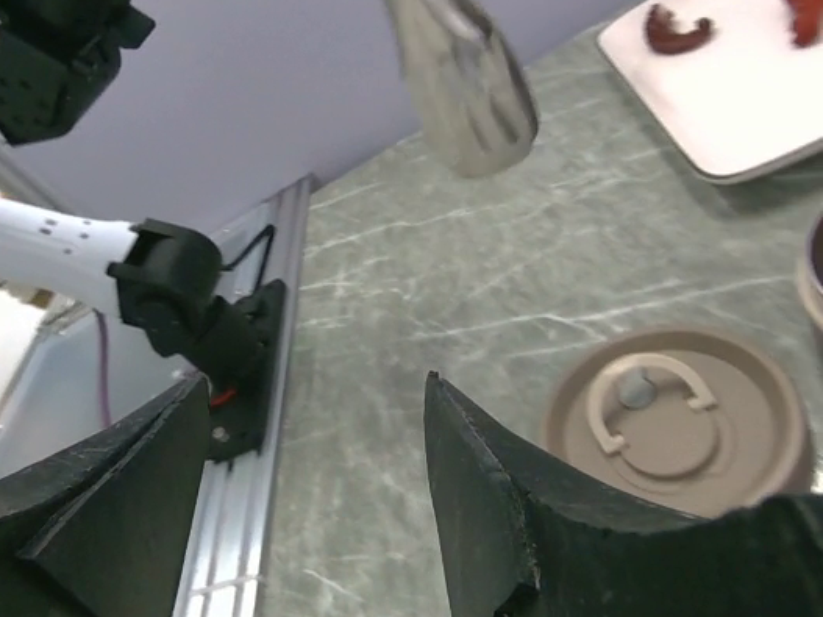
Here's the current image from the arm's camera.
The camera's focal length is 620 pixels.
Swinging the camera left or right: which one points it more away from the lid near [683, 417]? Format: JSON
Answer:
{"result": "left"}
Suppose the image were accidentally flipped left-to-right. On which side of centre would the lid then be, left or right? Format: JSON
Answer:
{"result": "left"}
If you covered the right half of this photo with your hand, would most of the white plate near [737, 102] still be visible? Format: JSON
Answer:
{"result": "no"}
